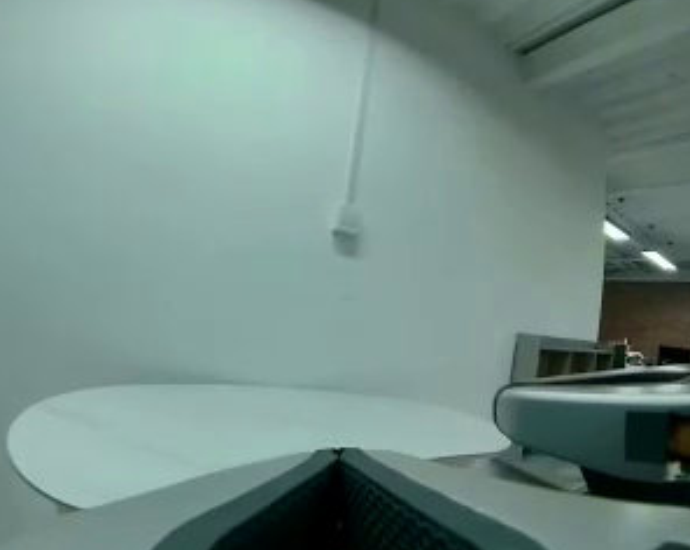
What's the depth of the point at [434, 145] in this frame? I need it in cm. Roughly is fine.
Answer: 143 centimeters
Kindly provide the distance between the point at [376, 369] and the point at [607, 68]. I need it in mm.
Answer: 2252 millimeters
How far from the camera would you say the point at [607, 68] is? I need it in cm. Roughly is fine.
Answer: 171 centimeters
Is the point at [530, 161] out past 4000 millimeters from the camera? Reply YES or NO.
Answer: NO
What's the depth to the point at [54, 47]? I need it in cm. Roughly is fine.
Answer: 79 centimeters
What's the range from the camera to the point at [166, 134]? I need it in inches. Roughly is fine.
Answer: 38 inches
